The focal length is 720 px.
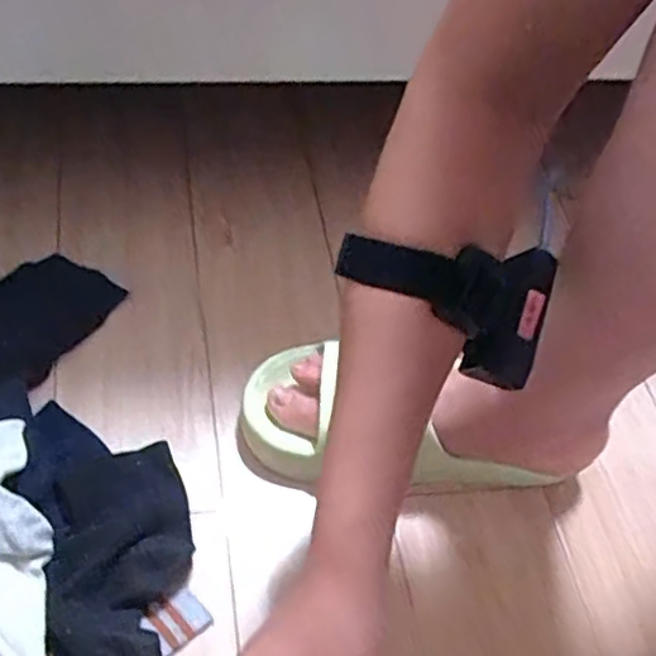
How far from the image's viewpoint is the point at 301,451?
521 mm

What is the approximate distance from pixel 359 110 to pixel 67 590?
535mm

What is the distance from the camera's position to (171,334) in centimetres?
60.0

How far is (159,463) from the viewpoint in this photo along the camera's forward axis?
0.507m

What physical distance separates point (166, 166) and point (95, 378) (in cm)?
23.9

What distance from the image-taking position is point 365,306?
35.3 centimetres

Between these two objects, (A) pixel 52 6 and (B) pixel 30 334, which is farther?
(B) pixel 30 334

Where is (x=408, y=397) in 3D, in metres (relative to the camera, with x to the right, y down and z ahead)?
(0.037, 0.034, 0.343)

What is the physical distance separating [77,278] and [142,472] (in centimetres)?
19.8

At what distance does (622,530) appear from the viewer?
56.2cm

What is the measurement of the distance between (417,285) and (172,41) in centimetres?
28.4

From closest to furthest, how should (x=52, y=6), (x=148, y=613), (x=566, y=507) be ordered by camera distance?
(x=148, y=613) → (x=52, y=6) → (x=566, y=507)

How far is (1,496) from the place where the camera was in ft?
1.441

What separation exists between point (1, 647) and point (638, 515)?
47.2 cm

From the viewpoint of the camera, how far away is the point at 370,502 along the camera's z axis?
1.049ft

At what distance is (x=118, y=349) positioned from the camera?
587 mm

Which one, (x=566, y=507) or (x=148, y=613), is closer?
(x=148, y=613)

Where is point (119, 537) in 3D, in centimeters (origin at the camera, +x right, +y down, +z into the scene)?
(-14.3, 14.4, 46.7)

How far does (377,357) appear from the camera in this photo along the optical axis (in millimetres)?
345

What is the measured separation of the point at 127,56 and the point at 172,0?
0.050 m

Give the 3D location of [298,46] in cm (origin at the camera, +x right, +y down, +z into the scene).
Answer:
(-2.4, -19.5, 55.4)

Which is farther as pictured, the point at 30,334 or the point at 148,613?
the point at 30,334

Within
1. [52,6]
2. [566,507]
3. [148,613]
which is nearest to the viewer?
[148,613]
